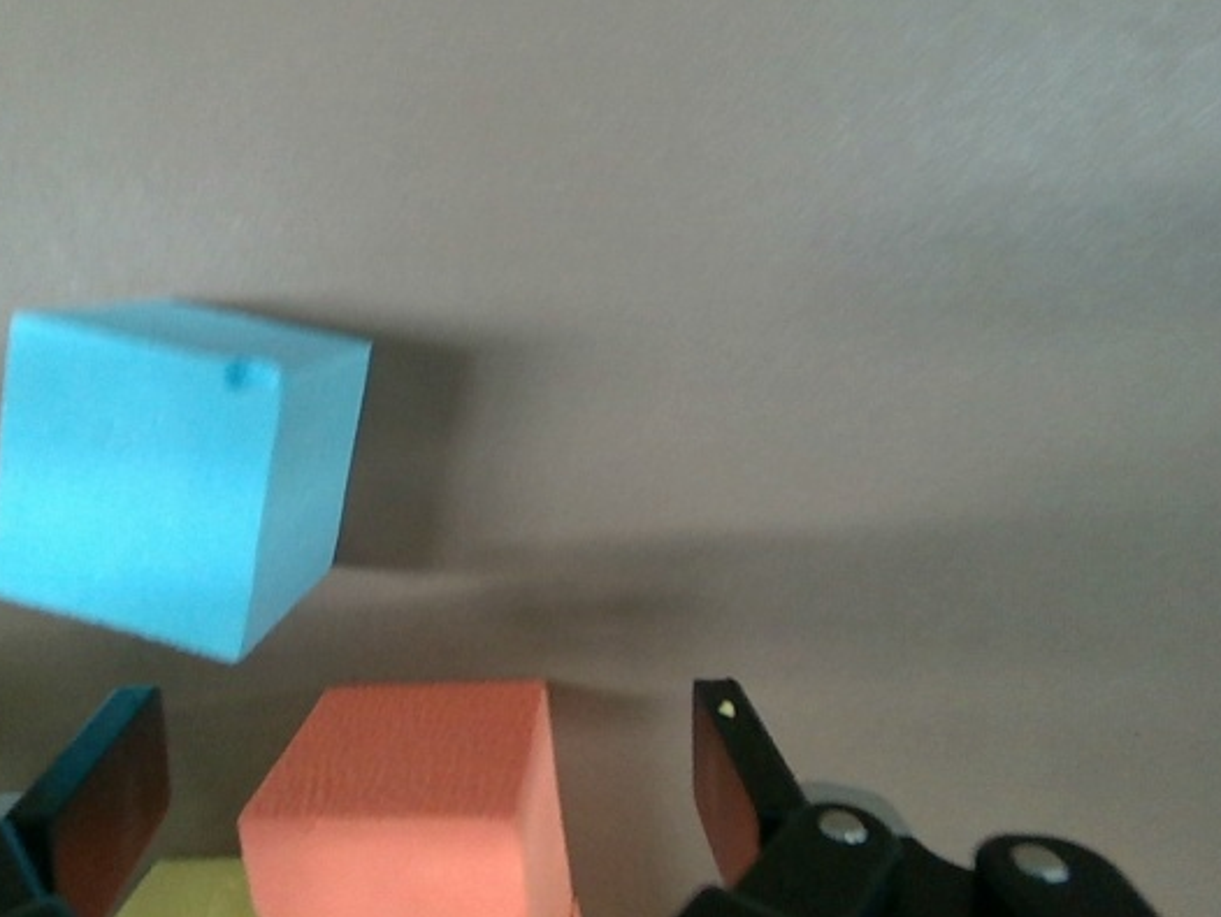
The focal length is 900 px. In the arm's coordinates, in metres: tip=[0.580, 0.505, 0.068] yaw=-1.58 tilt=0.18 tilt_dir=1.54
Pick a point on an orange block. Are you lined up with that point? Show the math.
Orange block: pixel (409, 804)
Where the gripper would land: (495, 570)
Offset right in the image ≈ -0.008 m
Offset up in the image ≈ -0.029 m
Image right, in the arm's axes = (cos(yaw), sin(yaw)) = (cos(-1.58), sin(-1.58)) = (-0.009, -1.000)
Image up, in the arm's axes = (-sin(yaw), cos(yaw)) = (1.000, -0.009)
Move = offset right × image right + offset up × image up = -0.008 × (-0.009, -1.000) + (-0.029) × (1.000, -0.009) = (-0.029, 0.008) m
Target = tip + move = (0.580, 0.505) + (-0.029, 0.008) = (0.551, 0.513) m
Length of the move = √((-0.029)² + 0.008²) = 0.030 m
Lined up (within 0.02 m)? 0.030 ≥ 0.02, so no
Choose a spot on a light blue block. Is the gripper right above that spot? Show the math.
Light blue block: pixel (177, 435)
Where the gripper would land: (495, 570)
Offset right in the image ≈ -0.051 m
Offset up in the image ≈ 0.046 m
Image right, in the arm's axes = (cos(yaw), sin(yaw)) = (cos(-1.58), sin(-1.58)) = (-0.009, -1.000)
Image up, in the arm's axes = (-sin(yaw), cos(yaw)) = (1.000, -0.009)
Move = offset right × image right + offset up × image up = -0.051 × (-0.009, -1.000) + 0.046 × (1.000, -0.009) = (0.046, 0.051) m
Target = tip + move = (0.580, 0.505) + (0.046, 0.051) = (0.626, 0.556) m
Length of the move = √(0.046² + 0.051²) = 0.069 m
Lined up (within 0.02 m)? 0.069 ≥ 0.02, so no
